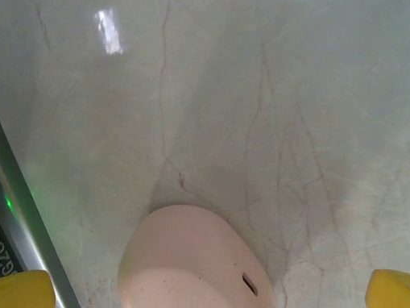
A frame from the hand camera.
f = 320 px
Need the closer of point x=70, y=45 and point x=37, y=258 to the camera.
Point x=70, y=45 is closer.
closest to cam between point x=344, y=256 and the closed pink charging case near x=196, y=288?
The closed pink charging case near x=196, y=288, it seems.
Estimate depth: point x=187, y=232.
That's 97 mm.
